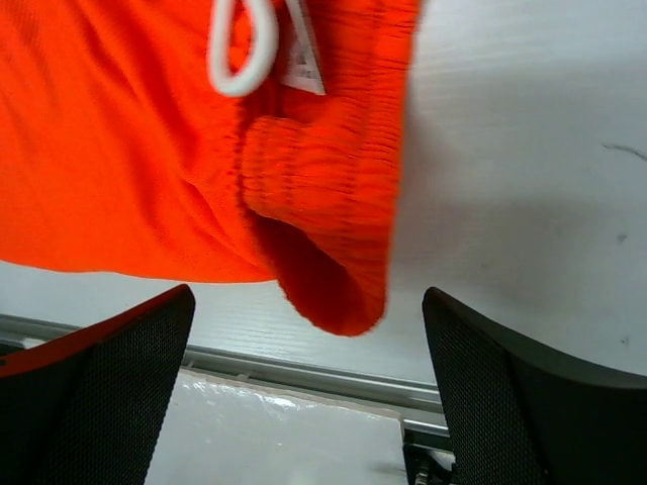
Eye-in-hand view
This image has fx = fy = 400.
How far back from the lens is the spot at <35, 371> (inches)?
2.8
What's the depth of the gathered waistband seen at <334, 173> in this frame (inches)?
6.3
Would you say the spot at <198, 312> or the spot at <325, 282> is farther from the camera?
spot at <198, 312>
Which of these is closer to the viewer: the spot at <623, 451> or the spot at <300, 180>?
spot at <623, 451>
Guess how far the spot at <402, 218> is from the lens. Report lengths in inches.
7.3
